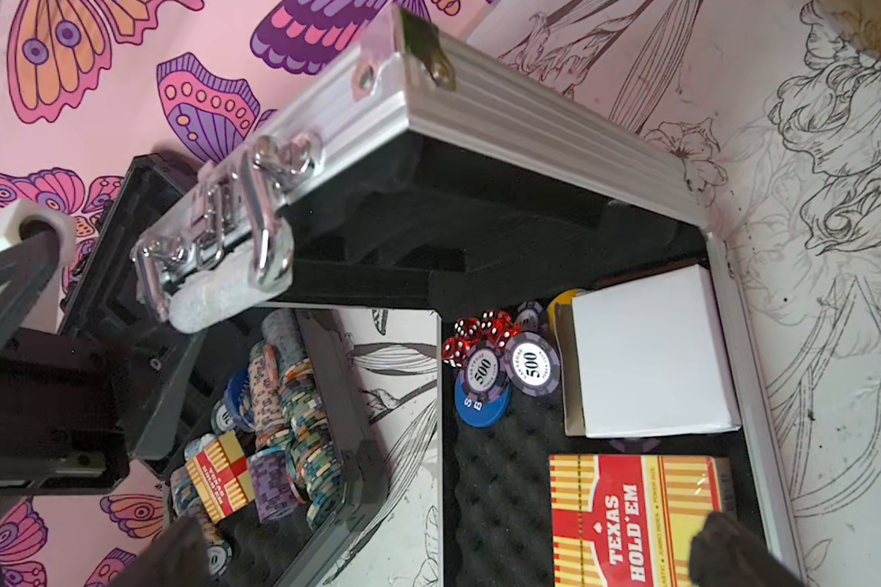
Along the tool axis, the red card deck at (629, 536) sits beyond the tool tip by 111 millimeters.
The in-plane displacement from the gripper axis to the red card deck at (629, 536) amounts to 87 millimeters to the right and 147 millimeters down.
